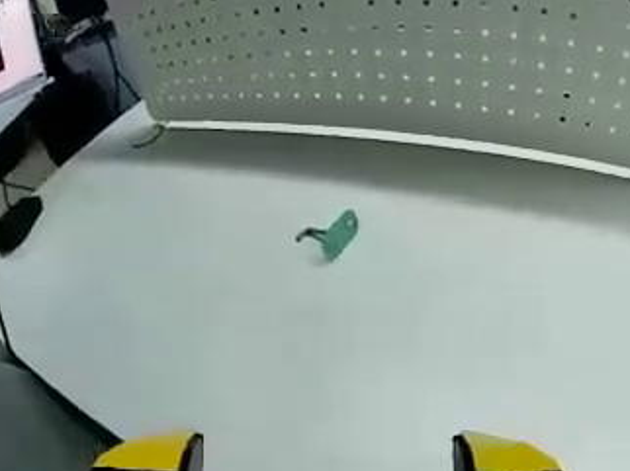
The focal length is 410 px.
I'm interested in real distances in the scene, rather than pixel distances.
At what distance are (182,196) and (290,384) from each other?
0.264 metres

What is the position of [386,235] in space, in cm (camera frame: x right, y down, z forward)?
(5.8, 0.0, 33.3)

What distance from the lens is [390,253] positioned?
1.043ft

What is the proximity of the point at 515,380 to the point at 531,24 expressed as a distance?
0.281m

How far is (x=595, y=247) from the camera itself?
27.6cm

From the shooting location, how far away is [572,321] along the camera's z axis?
0.238m

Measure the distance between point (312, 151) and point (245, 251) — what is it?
0.155m

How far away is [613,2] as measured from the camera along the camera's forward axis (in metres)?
0.229

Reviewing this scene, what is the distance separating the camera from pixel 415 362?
0.246m

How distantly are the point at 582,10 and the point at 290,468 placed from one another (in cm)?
39.7

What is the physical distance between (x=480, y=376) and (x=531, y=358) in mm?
36

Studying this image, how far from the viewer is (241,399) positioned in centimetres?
25.0

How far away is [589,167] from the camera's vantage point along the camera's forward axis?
341mm

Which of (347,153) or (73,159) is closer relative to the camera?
(347,153)

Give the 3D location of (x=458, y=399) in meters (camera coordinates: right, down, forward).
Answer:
(0.085, 0.097, 0.221)

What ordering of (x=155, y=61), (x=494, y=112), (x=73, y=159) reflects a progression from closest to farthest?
(x=494, y=112) → (x=155, y=61) → (x=73, y=159)

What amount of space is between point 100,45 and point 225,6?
2.256 metres

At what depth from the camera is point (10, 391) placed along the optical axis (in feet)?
0.897

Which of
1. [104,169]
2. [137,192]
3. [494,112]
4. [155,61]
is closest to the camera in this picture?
[494,112]

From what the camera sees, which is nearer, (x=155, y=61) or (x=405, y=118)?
(x=405, y=118)

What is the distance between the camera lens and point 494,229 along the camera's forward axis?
31.4 centimetres

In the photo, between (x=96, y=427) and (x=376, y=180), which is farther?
(x=376, y=180)

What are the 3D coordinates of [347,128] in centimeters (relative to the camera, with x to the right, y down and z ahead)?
(3.6, -12.1, 45.2)
